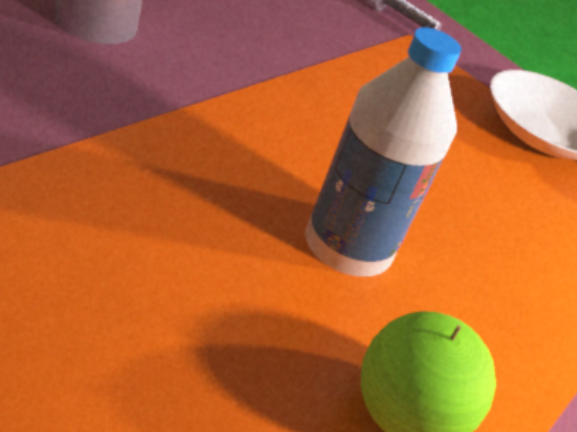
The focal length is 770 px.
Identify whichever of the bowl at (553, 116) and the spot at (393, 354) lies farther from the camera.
It would be the bowl at (553, 116).

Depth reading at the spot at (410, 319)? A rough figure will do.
432 mm, roughly.

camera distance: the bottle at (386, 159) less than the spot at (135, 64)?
Yes

